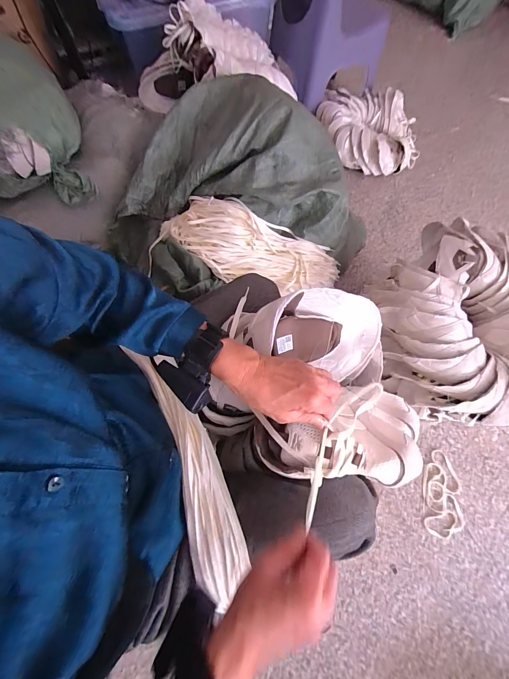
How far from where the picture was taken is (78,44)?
3.977 feet

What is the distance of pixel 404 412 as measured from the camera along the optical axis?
1.351ft

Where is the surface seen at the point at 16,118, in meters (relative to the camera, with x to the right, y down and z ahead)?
(-0.578, -0.537, 0.687)

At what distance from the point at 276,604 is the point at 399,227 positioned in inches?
47.60

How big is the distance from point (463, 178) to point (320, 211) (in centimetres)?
86.2

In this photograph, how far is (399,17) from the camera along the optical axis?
1.41 meters

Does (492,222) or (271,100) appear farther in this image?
(492,222)

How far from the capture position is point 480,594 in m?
0.71

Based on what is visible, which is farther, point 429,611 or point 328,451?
point 429,611

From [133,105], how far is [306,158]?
592 mm

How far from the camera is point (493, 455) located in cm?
82.9

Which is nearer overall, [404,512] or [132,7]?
[404,512]

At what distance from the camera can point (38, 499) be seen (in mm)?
214

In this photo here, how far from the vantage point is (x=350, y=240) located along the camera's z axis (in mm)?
856

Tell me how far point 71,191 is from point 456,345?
1.04 metres

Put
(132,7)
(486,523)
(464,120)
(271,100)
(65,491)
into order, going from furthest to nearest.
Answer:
(464,120) → (132,7) → (486,523) → (271,100) → (65,491)

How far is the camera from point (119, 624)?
1.136 feet

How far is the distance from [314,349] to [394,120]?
119.6 centimetres

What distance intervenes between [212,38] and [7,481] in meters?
1.26

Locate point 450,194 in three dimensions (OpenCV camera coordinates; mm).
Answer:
(788, -583, 1136)

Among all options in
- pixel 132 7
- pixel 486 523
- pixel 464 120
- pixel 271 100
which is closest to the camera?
pixel 271 100

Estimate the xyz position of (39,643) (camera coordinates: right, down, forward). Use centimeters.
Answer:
(-15.5, 21.9, 20.3)

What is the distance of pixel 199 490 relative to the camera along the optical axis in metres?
0.38
